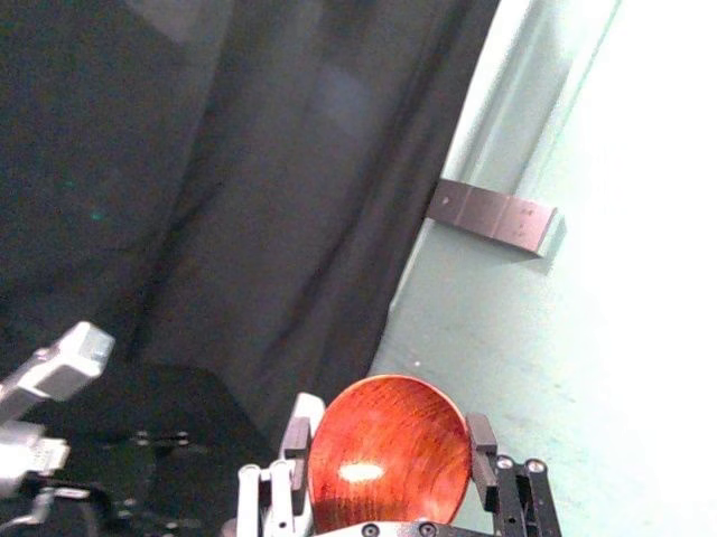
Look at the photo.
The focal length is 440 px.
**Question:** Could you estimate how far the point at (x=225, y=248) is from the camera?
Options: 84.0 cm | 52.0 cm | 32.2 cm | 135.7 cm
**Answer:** 84.0 cm

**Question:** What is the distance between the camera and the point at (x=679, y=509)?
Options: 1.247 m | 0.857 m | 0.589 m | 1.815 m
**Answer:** 0.589 m

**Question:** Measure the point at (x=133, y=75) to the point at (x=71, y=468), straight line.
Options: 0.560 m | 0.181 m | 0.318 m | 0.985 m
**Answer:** 0.560 m

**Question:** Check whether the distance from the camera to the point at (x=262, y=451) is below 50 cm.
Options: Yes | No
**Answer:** No

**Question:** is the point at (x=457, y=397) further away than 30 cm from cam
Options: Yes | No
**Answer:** Yes

